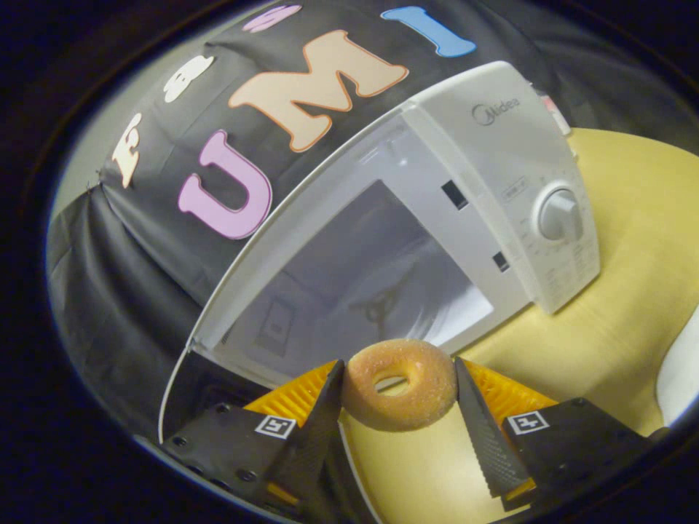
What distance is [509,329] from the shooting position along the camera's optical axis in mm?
198

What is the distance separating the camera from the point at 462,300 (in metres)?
0.222

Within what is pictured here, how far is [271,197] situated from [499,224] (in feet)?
1.749

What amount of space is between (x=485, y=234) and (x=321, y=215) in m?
0.117

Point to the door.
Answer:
(178,393)

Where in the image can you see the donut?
(398, 382)

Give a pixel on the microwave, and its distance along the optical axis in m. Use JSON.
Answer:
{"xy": [440, 218], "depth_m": 0.146}

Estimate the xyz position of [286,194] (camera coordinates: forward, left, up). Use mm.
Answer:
(538, 160, 185)

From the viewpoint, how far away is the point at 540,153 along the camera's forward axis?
3.30 inches

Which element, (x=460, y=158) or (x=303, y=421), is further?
(x=460, y=158)

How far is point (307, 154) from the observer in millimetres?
485

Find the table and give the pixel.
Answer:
(658, 218)

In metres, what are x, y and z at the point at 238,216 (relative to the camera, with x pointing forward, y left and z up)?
(0.563, 0.303, 0.135)

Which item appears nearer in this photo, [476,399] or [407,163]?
[476,399]

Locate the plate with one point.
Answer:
(695,356)

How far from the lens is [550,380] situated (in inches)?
4.81

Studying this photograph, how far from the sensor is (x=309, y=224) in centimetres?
15.4

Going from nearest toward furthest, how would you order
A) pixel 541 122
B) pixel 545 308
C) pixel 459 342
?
pixel 541 122 < pixel 545 308 < pixel 459 342

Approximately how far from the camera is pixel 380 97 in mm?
401

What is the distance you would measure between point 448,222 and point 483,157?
0.204 feet

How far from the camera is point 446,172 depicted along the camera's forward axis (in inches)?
4.99

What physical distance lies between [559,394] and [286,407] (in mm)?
217
